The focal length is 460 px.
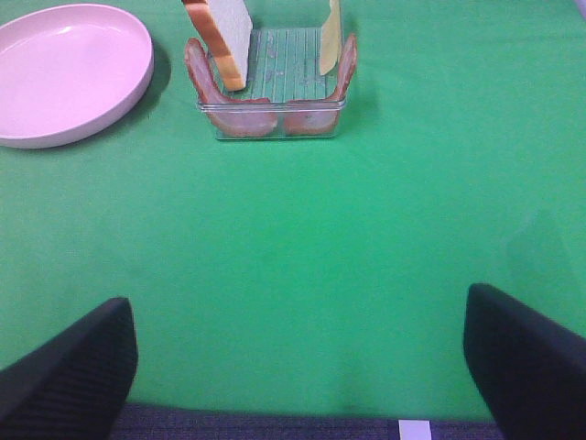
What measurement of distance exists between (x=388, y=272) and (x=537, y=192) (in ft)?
0.49

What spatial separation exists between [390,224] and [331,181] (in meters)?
0.07

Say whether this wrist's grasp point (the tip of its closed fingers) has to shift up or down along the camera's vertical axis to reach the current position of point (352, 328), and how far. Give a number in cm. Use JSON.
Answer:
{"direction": "down", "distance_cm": 5.9}

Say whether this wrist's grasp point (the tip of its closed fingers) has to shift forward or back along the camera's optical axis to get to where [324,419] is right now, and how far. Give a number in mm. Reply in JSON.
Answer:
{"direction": "forward", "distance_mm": 179}

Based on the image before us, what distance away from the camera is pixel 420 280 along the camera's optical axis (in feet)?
1.15

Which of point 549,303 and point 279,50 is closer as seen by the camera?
point 549,303

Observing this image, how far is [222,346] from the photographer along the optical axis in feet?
1.08

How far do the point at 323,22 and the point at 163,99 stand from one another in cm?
20.6

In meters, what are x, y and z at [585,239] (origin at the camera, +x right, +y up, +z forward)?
(0.228, -0.028, 0.360)

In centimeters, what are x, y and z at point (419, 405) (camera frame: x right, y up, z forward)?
(8.3, -13.2, 30.1)

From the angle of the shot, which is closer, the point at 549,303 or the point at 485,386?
the point at 485,386

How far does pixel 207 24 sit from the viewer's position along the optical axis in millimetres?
412

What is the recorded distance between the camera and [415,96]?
45.9 cm

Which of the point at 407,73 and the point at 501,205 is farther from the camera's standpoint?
the point at 407,73

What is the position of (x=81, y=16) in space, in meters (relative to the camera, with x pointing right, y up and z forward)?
(-0.244, 0.215, 0.532)

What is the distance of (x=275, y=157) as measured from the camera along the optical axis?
0.43m

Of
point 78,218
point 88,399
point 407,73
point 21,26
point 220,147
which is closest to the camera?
point 88,399

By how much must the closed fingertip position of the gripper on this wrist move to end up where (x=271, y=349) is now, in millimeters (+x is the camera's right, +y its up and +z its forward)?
(-16, -73, 206)

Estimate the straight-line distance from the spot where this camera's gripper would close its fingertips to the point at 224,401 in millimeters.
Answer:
220

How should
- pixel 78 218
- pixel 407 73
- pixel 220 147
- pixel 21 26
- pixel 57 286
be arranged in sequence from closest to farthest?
pixel 57 286 → pixel 78 218 → pixel 220 147 → pixel 407 73 → pixel 21 26

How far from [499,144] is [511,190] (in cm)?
5.1

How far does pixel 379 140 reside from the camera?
430 millimetres

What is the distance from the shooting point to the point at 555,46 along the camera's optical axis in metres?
0.49

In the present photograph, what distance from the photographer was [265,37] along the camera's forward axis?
52.3cm

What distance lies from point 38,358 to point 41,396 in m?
0.01

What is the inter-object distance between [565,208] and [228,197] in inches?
11.03

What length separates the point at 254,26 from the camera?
538mm
